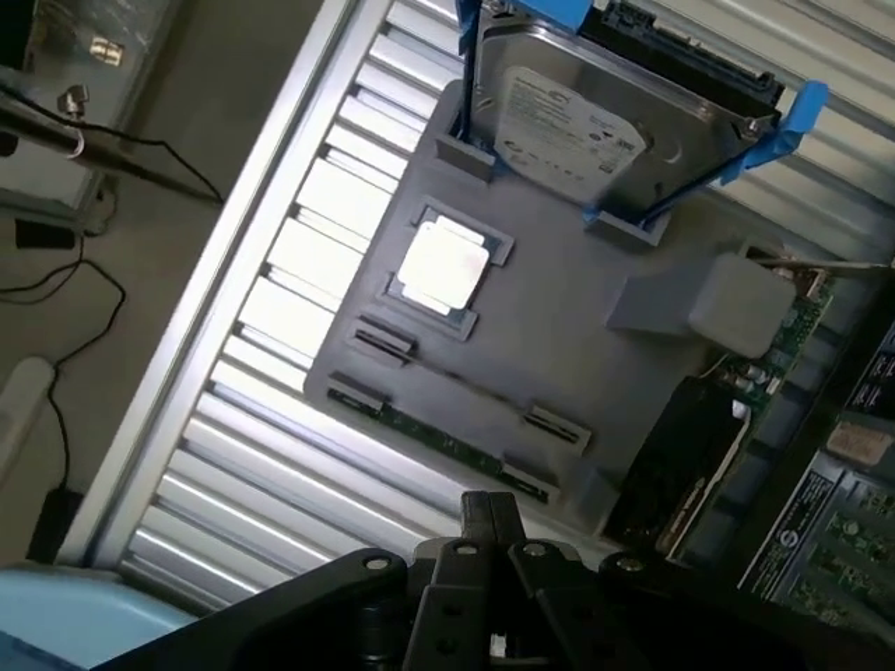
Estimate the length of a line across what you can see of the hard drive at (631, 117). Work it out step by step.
Real size ≈ 9.7 cm
Edge pixels: (478, 41), (723, 163)
Apparent size = sqrt((723 - 478)^2 + (163 - 41)^2) = 274 px
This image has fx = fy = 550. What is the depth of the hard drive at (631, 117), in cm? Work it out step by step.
Distance = focal length * real size / apparent size = 550 * 9.7 / 274 = 19.5 cm
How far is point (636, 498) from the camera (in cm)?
28.0
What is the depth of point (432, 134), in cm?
31.9
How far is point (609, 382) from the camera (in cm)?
32.1
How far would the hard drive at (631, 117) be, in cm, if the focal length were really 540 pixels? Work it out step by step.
Distance = focal length * real size / apparent size = 540 * 9.7 / 274 = 19.1 cm
